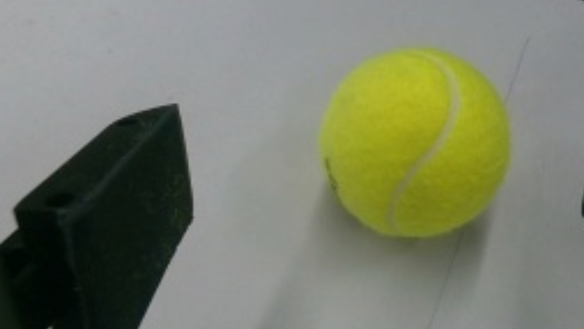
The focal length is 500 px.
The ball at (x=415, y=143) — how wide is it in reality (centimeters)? 6.3 centimeters.
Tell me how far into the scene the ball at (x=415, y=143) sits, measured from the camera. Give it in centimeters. 14.8 centimeters.
